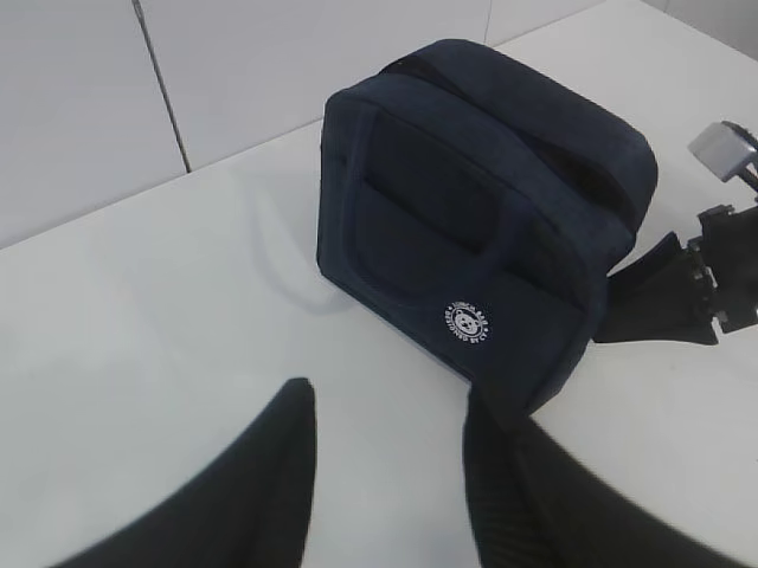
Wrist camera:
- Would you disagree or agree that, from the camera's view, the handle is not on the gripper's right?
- disagree
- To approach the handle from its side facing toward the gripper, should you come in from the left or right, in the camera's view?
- left
